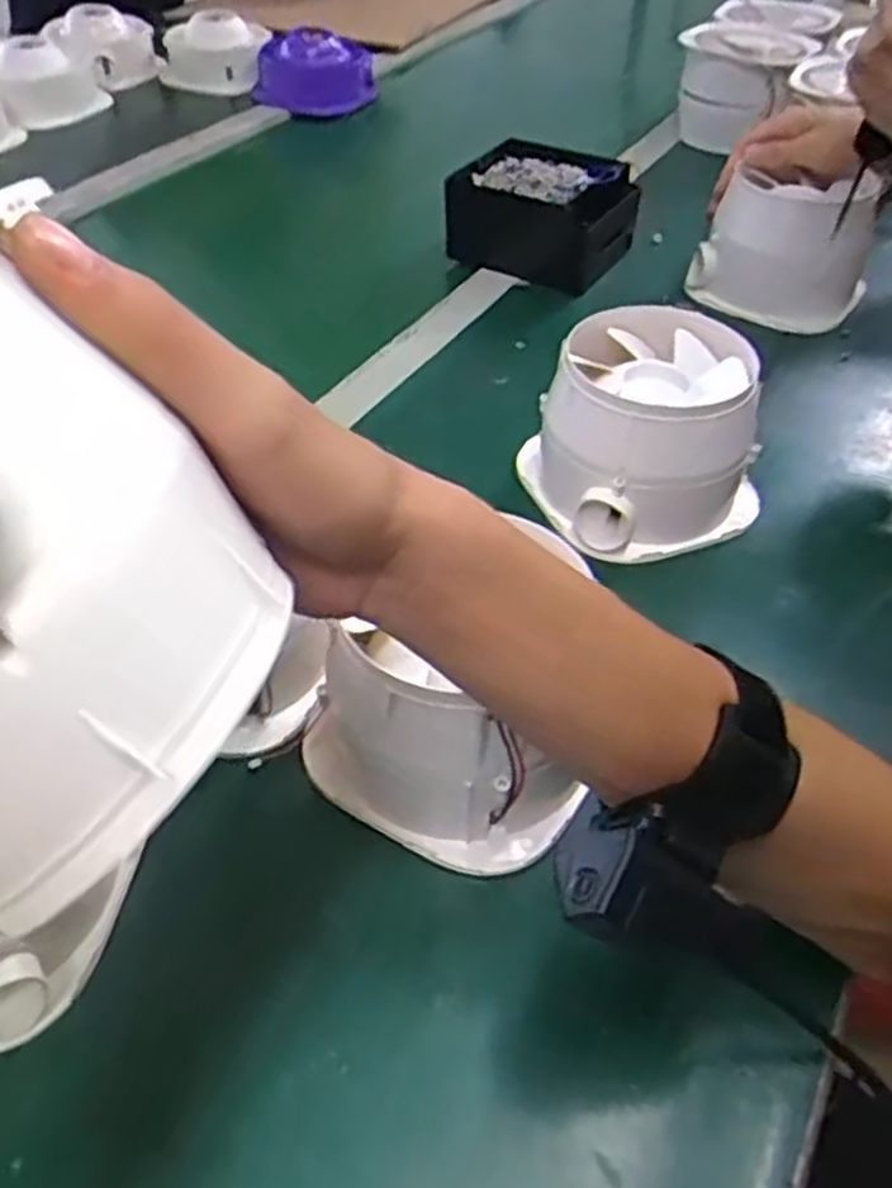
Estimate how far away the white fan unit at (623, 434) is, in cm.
56.8
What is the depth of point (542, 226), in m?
0.780
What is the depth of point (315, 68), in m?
1.088
